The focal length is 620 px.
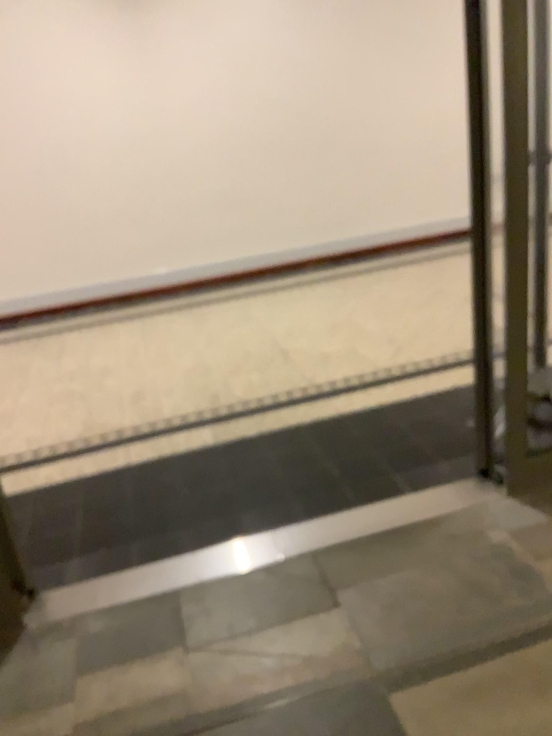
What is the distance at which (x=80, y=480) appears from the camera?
2709mm

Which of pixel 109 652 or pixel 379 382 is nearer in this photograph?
pixel 109 652

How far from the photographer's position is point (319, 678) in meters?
1.61

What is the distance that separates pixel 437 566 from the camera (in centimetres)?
190

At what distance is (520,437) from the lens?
211 cm

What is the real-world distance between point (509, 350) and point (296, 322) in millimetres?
2504

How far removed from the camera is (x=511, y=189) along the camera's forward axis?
1.86m

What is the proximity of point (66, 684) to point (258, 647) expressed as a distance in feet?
1.73

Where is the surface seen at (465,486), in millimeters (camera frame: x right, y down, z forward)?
(706, 465, 2303)

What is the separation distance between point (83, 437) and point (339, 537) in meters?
1.57

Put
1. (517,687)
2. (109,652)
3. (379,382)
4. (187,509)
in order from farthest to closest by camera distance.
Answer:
(379,382) → (187,509) → (109,652) → (517,687)

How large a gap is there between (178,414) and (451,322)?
1.88 meters

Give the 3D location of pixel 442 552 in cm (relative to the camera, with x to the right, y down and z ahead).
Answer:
(53, 61, 196)

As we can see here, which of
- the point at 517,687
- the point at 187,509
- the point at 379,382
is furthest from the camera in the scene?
the point at 379,382

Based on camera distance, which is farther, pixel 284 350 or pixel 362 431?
pixel 284 350

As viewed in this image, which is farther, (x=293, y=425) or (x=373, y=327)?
(x=373, y=327)

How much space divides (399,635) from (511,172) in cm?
137

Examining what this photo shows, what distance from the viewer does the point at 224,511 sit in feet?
7.67

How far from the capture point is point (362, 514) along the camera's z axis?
219 cm

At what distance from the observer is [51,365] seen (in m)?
4.28

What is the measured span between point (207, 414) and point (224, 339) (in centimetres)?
119

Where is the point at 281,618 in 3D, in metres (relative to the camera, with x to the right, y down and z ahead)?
(0.02, 0.75, 1.81)

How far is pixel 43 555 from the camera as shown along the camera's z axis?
224 centimetres
